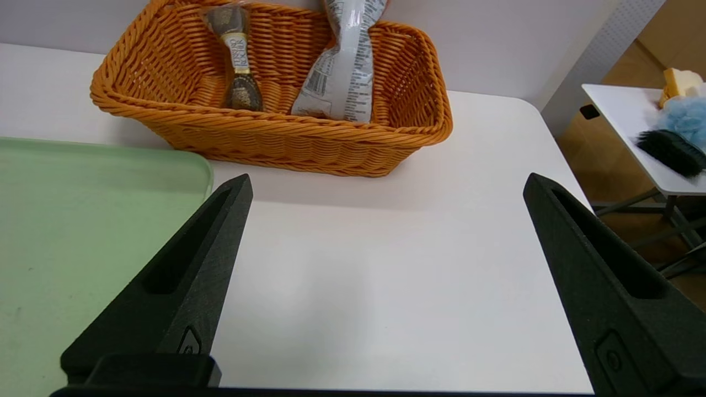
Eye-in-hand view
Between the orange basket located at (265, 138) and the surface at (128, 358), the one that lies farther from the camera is the orange basket located at (265, 138).
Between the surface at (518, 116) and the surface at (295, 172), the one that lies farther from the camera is the surface at (518, 116).
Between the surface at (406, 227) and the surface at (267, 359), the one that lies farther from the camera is the surface at (406, 227).
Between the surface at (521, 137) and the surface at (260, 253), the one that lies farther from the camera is the surface at (521, 137).
